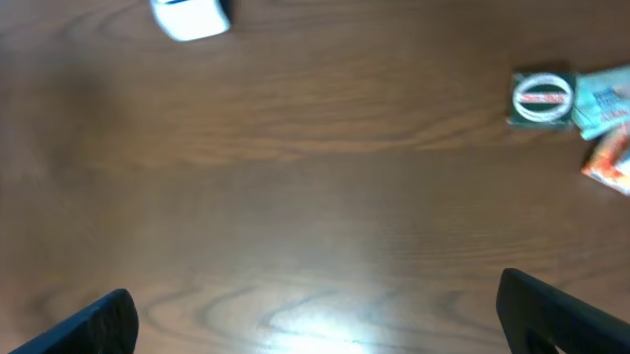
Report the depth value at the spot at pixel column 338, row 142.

Depth: 49.0 cm.

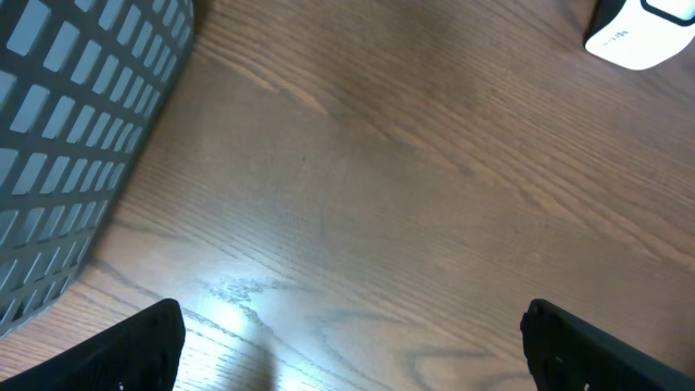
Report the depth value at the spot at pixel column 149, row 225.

Depth: 37.2 cm.

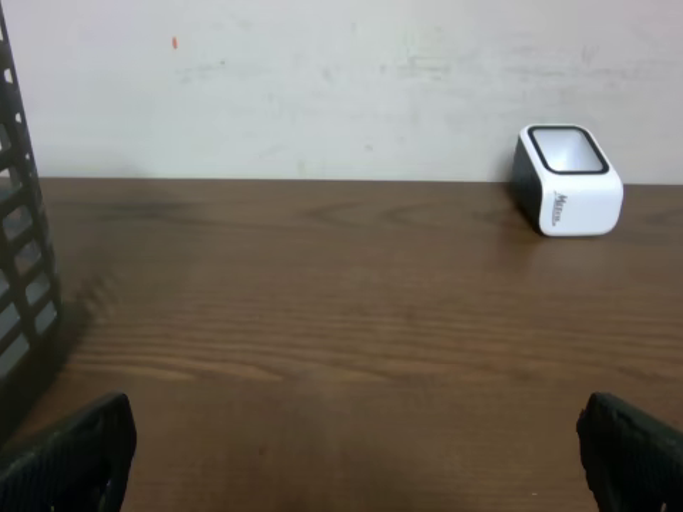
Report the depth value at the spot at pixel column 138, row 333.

Depth: 36.8 cm.

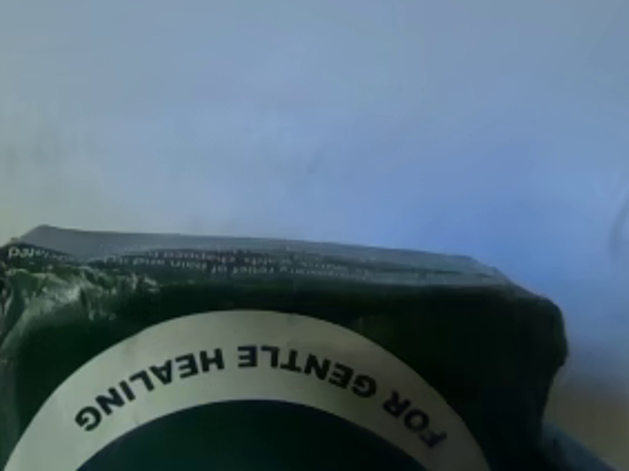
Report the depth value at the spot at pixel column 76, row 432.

Depth: 6.9 cm.

